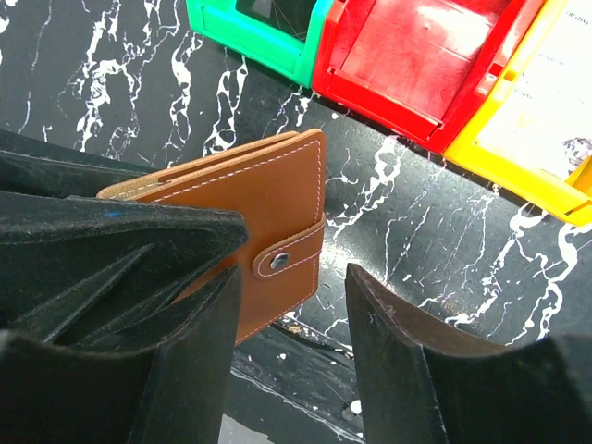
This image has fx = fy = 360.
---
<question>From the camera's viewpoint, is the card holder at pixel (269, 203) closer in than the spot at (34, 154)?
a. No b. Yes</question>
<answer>a</answer>
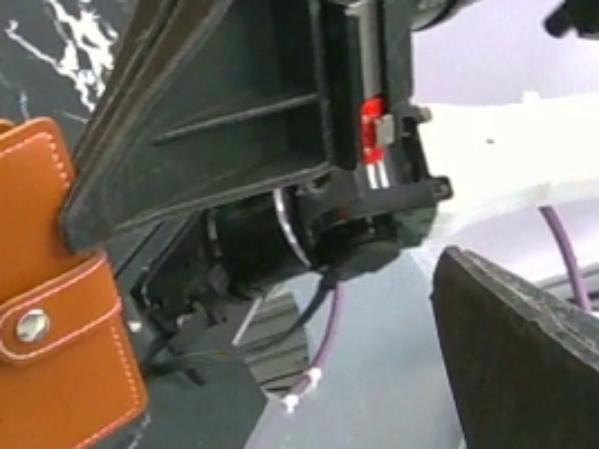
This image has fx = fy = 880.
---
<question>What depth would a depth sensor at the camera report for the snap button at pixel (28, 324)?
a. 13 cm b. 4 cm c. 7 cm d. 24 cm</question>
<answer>d</answer>
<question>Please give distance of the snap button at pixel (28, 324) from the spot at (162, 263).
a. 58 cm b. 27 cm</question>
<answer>b</answer>
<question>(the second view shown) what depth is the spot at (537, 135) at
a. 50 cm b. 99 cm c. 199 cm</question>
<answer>a</answer>
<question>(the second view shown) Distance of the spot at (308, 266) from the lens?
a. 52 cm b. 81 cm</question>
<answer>a</answer>
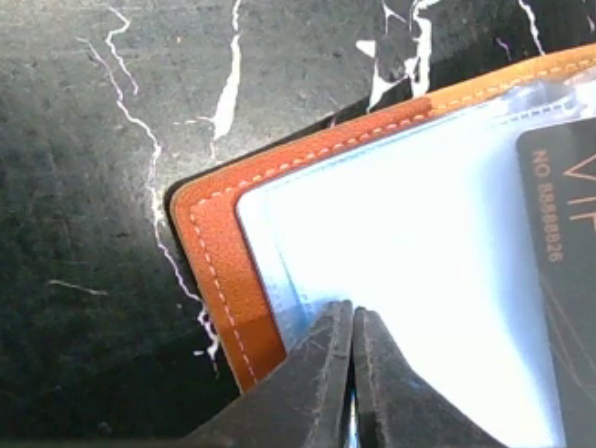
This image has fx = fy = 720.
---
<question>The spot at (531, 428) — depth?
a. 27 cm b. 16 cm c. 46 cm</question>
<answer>b</answer>
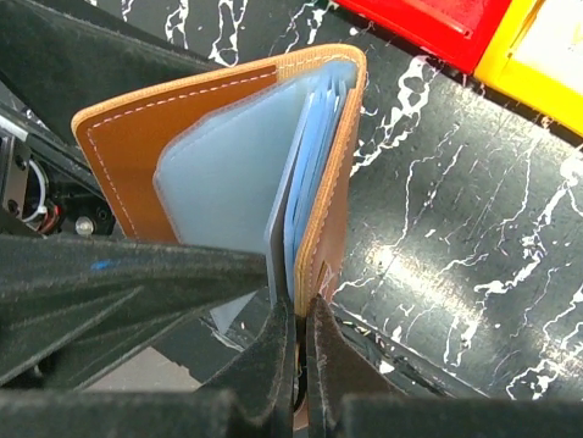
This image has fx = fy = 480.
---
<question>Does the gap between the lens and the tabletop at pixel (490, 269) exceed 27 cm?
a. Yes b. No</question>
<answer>a</answer>
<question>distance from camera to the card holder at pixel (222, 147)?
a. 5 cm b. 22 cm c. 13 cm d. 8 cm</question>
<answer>c</answer>
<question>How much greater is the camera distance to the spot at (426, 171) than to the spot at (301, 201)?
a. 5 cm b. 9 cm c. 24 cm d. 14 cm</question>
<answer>c</answer>
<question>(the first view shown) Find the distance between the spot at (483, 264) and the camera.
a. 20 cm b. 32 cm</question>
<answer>b</answer>
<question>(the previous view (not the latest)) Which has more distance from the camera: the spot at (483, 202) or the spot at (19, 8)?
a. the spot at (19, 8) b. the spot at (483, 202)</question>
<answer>b</answer>
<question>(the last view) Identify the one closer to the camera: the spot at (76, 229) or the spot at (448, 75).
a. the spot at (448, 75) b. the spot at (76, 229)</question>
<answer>a</answer>
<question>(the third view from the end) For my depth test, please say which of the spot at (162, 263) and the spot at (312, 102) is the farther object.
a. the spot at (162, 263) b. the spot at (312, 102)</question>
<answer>a</answer>
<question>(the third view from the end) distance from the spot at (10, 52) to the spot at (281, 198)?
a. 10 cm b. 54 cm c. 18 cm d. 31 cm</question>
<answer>c</answer>
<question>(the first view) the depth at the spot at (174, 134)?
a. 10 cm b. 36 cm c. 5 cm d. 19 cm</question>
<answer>b</answer>
